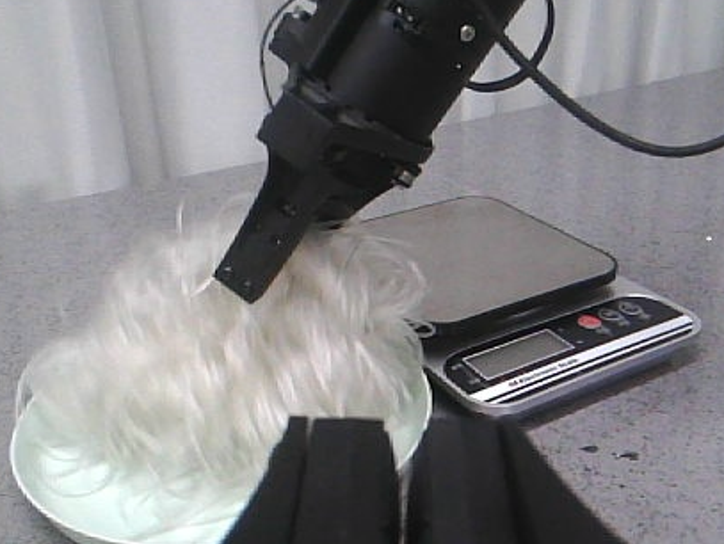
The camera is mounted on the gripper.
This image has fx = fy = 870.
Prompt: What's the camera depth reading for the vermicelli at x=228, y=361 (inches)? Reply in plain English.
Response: The camera's distance to the vermicelli at x=228, y=361 comes out to 14.3in.

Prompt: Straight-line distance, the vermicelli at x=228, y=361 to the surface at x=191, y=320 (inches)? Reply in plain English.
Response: The surface at x=191, y=320 lies at a distance from the vermicelli at x=228, y=361 of about 1.0in.

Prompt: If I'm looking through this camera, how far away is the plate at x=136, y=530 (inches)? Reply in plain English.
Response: The range from the camera to the plate at x=136, y=530 is 13.6in.

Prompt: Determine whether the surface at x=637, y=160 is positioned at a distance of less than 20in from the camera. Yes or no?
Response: No

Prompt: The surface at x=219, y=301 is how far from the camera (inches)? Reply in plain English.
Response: In this image, the depth of the surface at x=219, y=301 is roughly 14.6in.

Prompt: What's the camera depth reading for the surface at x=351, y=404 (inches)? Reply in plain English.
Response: The image puts the surface at x=351, y=404 at a depth of 14.0in.

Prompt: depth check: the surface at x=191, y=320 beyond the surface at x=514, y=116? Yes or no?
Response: No

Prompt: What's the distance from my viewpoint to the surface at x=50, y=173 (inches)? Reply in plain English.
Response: The surface at x=50, y=173 is at a depth of 28.5in.

